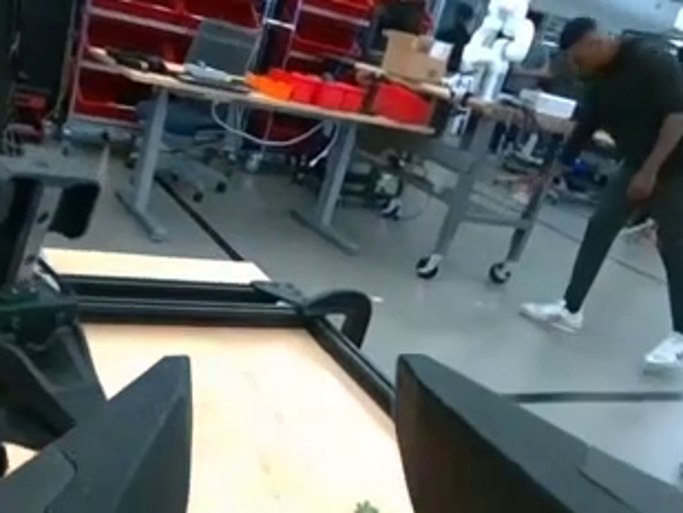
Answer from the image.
What's the z-distance of pixel (511, 69) from the camera? Roughly is fine.
Answer: The depth is 3.5 m.
Does the gap between the lens and pixel (343, 105) exceed 7 m? (yes/no)
Answer: No
please estimate depth for pixel (560, 414)
Roughly is fine.
Answer: 2.7 m from the camera.
Please identify which of pixel (361, 394) and pixel (180, 82) is nearest the camera.
Answer: The closer one is pixel (361, 394).
